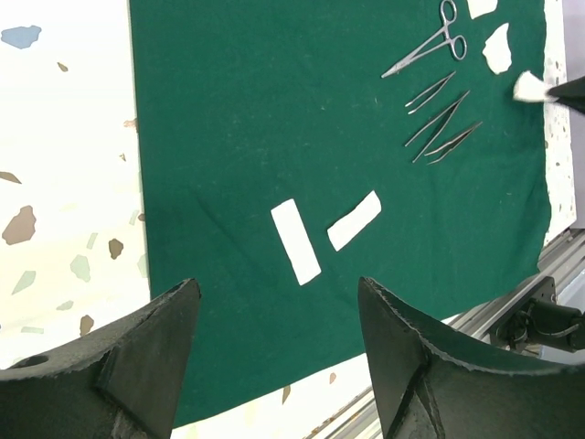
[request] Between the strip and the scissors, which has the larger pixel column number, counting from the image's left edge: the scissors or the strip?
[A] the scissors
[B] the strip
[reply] A
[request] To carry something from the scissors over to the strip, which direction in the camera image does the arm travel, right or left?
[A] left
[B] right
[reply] A
